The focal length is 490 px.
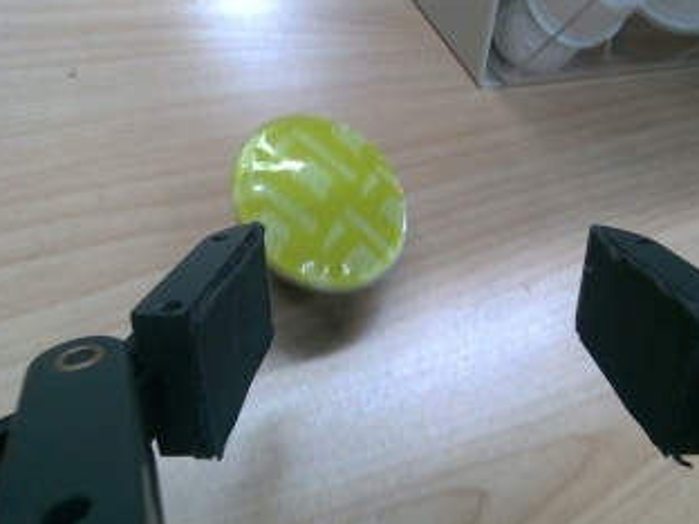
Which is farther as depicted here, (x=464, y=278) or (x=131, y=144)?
(x=131, y=144)

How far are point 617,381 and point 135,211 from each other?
15.5 centimetres

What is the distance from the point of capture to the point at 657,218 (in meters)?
0.193

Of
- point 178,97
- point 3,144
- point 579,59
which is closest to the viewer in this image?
point 3,144

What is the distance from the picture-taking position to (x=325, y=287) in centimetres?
13.0

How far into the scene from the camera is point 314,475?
128 mm

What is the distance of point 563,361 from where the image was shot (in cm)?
15.1

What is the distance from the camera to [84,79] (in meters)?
0.209

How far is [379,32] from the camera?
9.98 inches

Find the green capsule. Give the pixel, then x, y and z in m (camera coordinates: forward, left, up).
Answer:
(321, 204), at (0.135, 0.007, 0.016)

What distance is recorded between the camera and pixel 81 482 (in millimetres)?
52

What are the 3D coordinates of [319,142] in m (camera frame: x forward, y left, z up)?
(0.142, 0.008, 0.035)

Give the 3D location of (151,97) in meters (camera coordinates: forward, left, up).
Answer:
(0.207, 0.081, 0.068)

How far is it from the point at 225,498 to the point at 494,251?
0.384 ft

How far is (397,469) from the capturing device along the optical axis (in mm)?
130

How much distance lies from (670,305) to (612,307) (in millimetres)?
16

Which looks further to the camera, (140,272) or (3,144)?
(3,144)

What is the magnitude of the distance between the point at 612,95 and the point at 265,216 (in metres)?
0.210
